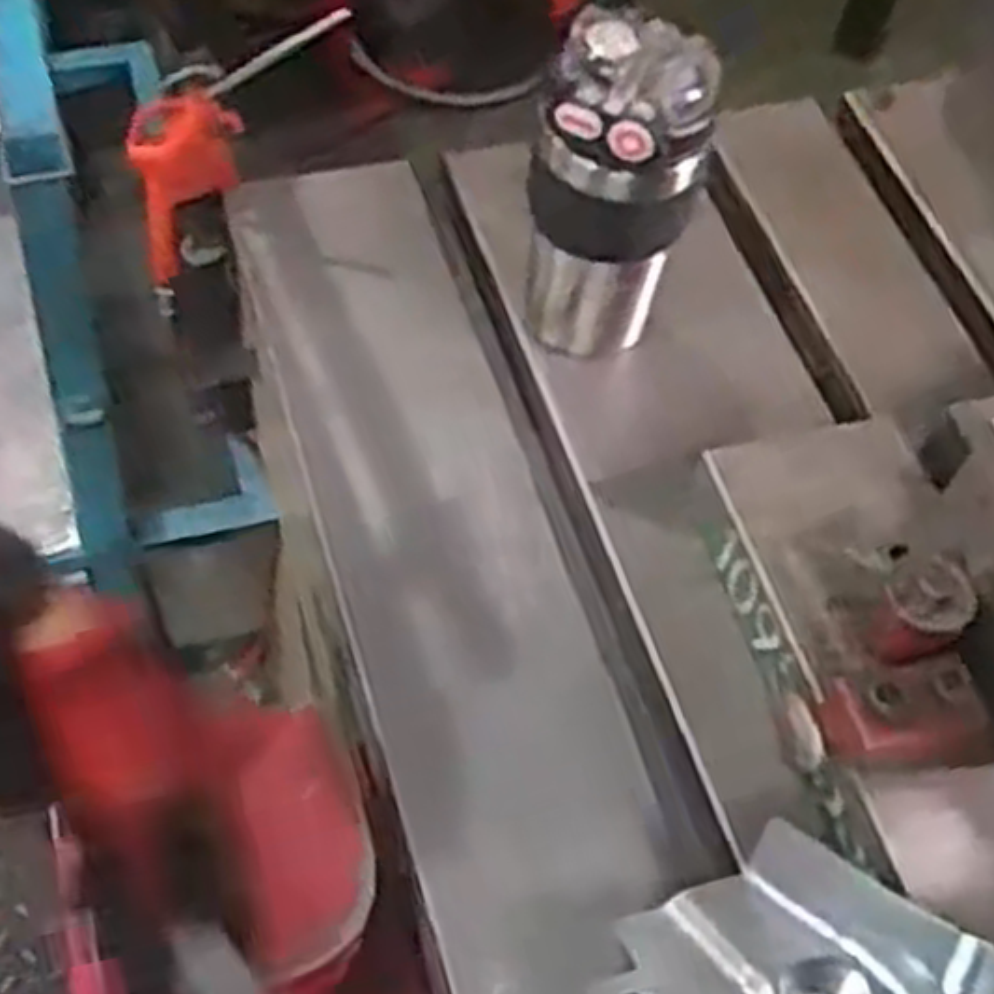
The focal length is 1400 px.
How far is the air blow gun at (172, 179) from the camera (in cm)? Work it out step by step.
Endpoints: (136, 110), (171, 287)
Physical size: about 10.8 cm
Size in the image = sqrt((171 - 136)^2 + (287 - 110)^2) = 180 px
Distance from the camera = focal length * physical size / size in the image = 1400 * 10.8 / 180 = 84.0 cm
